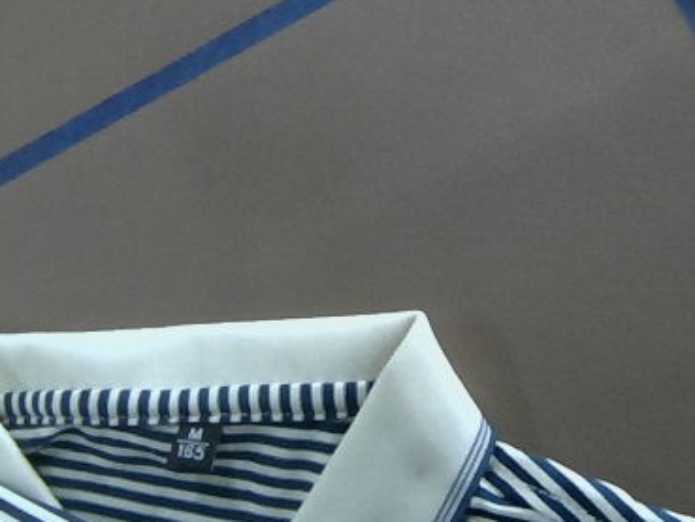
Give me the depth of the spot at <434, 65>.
Estimated at 279 mm.
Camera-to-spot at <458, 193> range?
It's about 270 mm away.
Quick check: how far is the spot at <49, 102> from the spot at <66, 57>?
Close to 18 mm.
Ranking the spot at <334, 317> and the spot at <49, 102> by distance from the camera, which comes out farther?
The spot at <49, 102> is further away.
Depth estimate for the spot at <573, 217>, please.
Roughly 257 mm.
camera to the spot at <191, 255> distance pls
Its depth is about 299 mm.
